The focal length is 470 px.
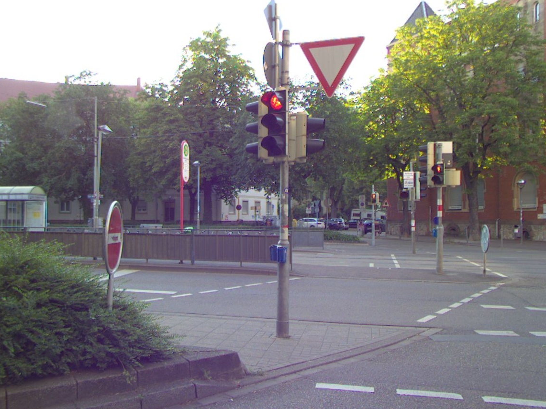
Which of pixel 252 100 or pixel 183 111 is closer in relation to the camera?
pixel 252 100

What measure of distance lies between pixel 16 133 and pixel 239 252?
36.5 m

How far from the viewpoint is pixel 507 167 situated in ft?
114

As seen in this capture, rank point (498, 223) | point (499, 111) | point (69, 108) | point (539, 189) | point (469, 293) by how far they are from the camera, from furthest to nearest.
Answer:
point (69, 108)
point (498, 223)
point (539, 189)
point (499, 111)
point (469, 293)

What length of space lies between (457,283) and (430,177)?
302 centimetres

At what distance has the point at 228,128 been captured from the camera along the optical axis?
3900 centimetres

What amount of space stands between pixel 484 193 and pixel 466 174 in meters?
4.13

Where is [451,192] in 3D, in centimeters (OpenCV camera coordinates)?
(1434, -90, 3969)

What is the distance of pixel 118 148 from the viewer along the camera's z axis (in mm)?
42526

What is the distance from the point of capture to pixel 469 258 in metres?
16.7

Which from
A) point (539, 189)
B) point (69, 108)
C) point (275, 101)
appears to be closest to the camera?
point (275, 101)

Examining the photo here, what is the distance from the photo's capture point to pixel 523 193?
33.8 meters

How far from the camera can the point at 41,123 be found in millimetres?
38937

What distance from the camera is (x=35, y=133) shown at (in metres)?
41.0

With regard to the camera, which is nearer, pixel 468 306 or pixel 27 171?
pixel 468 306

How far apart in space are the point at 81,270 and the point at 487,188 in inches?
1440

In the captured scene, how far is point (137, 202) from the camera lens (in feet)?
187

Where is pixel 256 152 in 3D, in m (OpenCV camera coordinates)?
(-0.23, -0.66, 6.22)

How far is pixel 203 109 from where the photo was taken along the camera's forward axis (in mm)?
35319

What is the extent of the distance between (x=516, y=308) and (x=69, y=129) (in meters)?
37.5

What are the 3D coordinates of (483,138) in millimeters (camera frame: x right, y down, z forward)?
(13098, -3961, 30977)

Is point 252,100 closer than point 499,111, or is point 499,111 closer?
point 252,100

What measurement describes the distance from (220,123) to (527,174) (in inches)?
854
